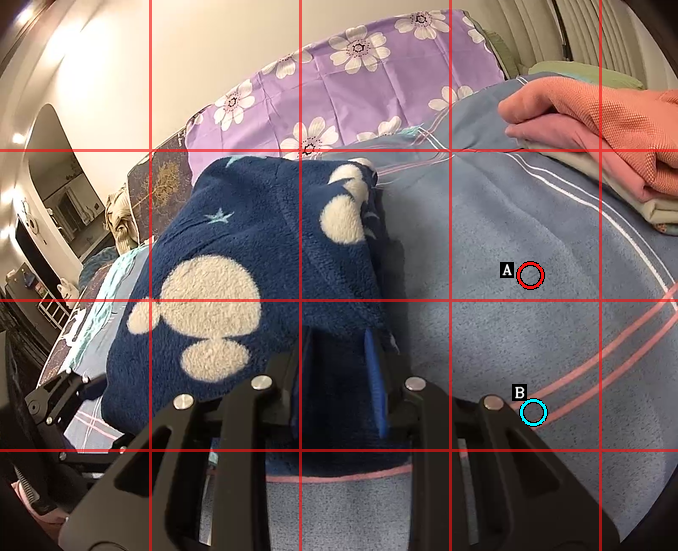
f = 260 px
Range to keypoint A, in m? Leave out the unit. 0.120
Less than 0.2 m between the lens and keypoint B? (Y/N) Y
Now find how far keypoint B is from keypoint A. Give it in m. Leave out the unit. 0.077
